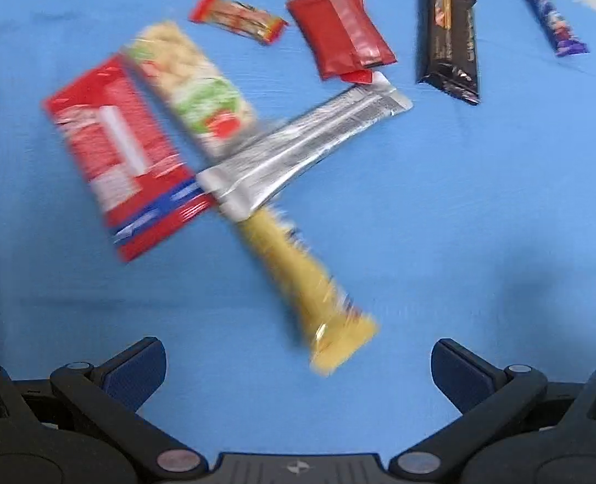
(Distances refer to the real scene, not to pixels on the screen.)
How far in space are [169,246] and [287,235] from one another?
0.232 feet

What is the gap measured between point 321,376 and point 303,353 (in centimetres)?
1.7

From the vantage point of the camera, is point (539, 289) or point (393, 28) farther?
point (393, 28)

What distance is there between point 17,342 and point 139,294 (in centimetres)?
9.1

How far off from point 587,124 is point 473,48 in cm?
14.0

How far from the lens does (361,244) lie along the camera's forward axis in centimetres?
24.8

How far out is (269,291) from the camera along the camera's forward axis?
23.4 cm

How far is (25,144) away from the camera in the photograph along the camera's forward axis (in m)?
0.233

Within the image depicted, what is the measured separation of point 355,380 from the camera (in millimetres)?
229

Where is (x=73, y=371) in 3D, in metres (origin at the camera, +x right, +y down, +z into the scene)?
(-0.056, 0.032, 0.088)

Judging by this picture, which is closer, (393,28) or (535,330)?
(535,330)

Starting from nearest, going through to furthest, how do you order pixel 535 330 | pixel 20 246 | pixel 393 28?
1. pixel 20 246
2. pixel 535 330
3. pixel 393 28

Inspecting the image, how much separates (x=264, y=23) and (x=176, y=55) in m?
0.075

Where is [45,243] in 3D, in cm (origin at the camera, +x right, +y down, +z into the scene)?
(-15.8, 0.1, 22.2)

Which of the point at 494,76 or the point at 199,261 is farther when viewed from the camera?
the point at 494,76

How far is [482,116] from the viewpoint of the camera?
0.932ft

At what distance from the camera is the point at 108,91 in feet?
0.798

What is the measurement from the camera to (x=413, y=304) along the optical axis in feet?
0.799

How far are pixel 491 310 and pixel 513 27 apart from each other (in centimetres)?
27.3

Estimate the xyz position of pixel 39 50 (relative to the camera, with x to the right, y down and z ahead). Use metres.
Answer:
(-0.204, -0.151, 0.249)

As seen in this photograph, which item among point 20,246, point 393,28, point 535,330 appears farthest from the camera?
point 393,28

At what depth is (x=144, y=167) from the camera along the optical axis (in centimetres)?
23.4

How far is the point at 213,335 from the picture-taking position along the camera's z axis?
224 millimetres
